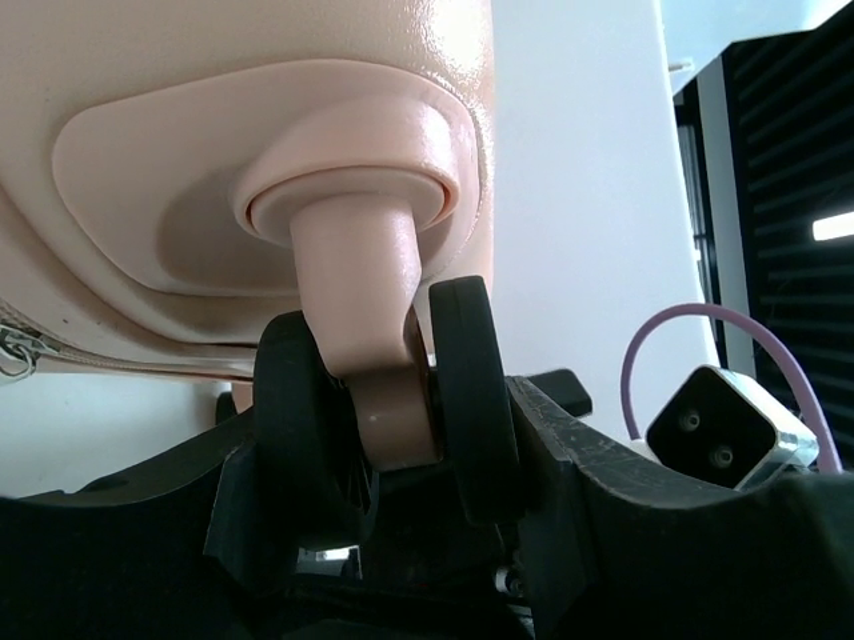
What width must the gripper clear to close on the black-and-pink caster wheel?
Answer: ~12 millimetres.
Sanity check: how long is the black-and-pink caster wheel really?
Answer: ~47 millimetres.
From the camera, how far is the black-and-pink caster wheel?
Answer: ~95 millimetres.
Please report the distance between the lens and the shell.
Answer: ~81 millimetres.
